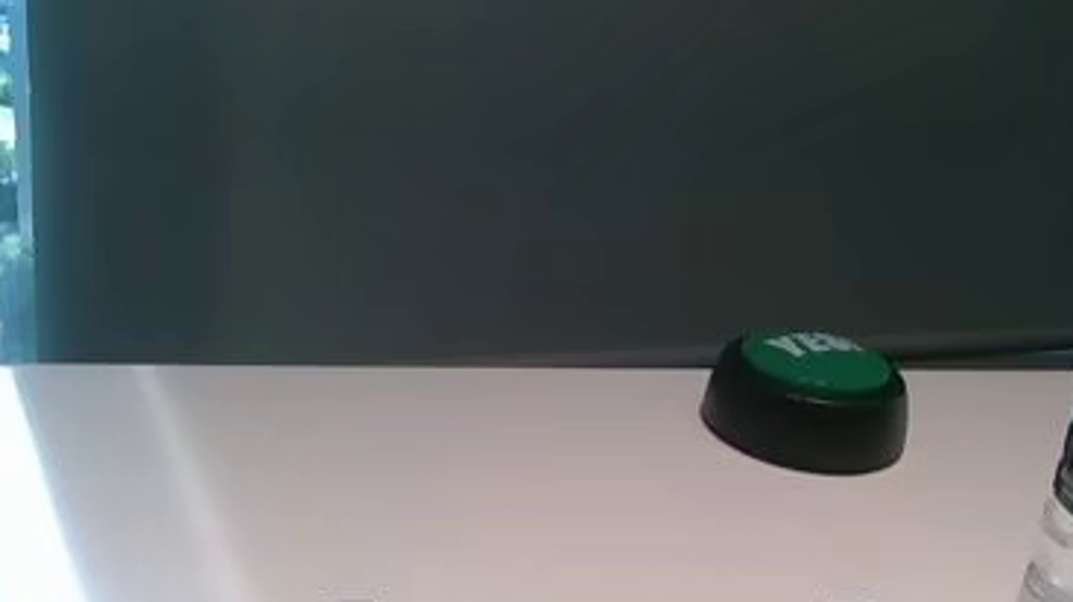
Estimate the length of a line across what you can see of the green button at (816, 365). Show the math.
Actual size ≈ 6.1 cm
Edge pixels: (749, 365), (887, 365)
Size in pixels = 887 − 749 = 138 px
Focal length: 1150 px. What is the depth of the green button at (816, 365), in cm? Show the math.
Distance from the camera = focal length × actual size ÷ size in pixels = 1150 × 6.1 ÷ 138 = 50.8 cm
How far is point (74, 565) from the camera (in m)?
0.359
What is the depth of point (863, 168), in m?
1.180
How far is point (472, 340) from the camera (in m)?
1.088
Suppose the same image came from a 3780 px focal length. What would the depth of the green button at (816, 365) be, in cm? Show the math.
Distance from the camera = focal length × actual size ÷ size in pixels = 3780 × 6.1 ÷ 138 = 167.1 cm
